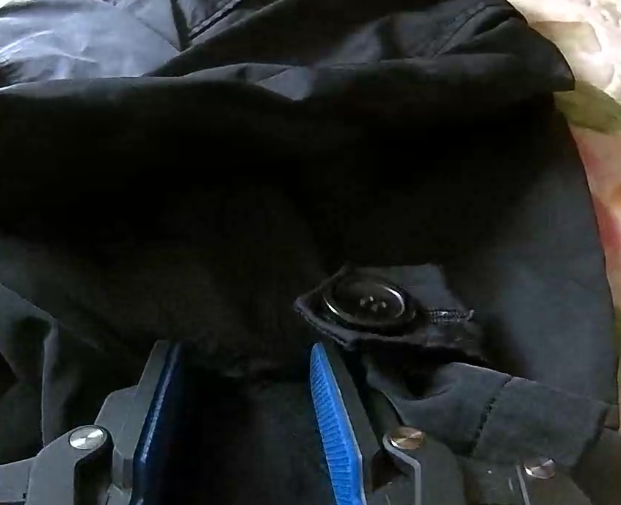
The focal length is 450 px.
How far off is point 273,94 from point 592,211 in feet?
0.412

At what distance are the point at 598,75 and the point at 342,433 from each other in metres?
0.273

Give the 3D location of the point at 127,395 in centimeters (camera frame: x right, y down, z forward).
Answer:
(-3.8, 3.0, 8.8)

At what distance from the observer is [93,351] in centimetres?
11.3

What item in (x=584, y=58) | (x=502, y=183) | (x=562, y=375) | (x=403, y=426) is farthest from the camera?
(x=584, y=58)

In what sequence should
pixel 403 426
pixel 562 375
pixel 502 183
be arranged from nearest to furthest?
pixel 403 426, pixel 562 375, pixel 502 183

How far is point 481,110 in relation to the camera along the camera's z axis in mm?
157

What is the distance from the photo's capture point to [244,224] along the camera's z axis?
0.447ft

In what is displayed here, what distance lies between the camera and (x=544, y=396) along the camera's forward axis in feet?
0.329

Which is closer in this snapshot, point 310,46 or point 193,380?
point 193,380

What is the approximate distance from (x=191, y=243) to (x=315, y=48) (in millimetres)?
101

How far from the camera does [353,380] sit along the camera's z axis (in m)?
0.104

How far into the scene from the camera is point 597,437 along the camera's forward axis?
0.304 feet

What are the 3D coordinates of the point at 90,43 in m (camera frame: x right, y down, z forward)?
(-0.132, -0.130, 0.239)

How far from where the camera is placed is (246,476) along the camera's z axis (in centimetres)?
10.5

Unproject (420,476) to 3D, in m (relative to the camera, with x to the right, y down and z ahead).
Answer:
(0.019, 0.037, 0.069)

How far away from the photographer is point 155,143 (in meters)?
0.124

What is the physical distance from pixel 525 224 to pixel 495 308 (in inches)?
1.48

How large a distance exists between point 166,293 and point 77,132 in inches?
2.10

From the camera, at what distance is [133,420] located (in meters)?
0.079

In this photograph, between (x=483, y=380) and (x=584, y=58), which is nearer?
(x=483, y=380)

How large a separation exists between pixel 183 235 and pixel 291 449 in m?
0.069

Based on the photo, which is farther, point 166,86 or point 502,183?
point 502,183
